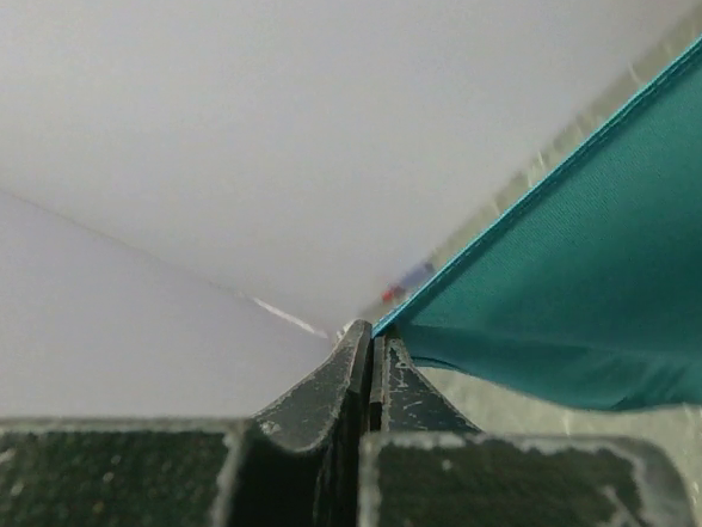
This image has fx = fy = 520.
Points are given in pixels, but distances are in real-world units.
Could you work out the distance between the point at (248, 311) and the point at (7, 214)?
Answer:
Close to 33.5 centimeters.
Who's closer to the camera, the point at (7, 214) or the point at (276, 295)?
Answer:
The nearer one is the point at (7, 214).
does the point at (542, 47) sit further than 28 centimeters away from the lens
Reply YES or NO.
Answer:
YES
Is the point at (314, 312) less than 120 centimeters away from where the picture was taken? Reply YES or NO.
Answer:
YES
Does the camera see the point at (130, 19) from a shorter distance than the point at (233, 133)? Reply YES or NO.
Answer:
YES
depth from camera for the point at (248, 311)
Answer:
The depth is 81.6 centimeters.
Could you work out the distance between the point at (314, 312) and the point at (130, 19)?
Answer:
roughly 50.9 centimeters
